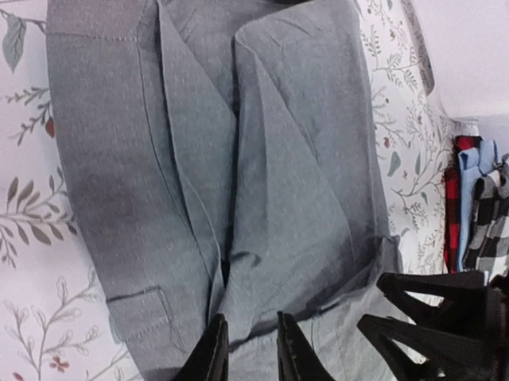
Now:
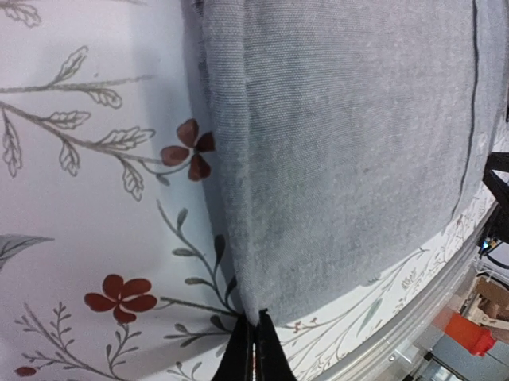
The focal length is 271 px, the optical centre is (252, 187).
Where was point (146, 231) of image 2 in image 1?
out of view
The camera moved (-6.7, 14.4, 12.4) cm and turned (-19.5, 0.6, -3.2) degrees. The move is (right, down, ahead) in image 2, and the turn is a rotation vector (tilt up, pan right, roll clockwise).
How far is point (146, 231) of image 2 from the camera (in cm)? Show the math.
Same point in image 1: out of view, so can't triangulate
Depth ~ 6.4 cm
